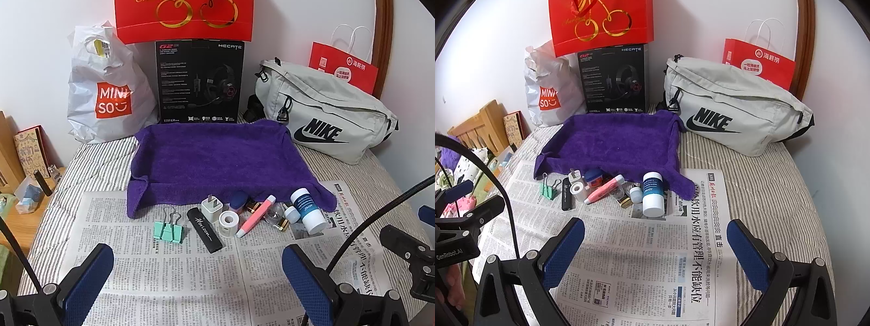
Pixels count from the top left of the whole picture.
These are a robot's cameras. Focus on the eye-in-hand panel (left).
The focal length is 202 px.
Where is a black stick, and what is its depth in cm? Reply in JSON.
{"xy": [204, 230], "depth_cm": 29.0}
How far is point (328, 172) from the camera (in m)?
0.401
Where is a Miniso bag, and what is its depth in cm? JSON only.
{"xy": [106, 91], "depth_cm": 37.8}
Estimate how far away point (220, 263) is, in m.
0.262
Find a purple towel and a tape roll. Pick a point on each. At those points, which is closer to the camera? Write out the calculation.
Purple towel: at (218, 160), depth: about 41.5 cm
Tape roll: at (228, 222), depth: about 29.2 cm
Comparison: 29.2 < 41.5
Closer: tape roll
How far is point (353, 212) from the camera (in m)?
0.311
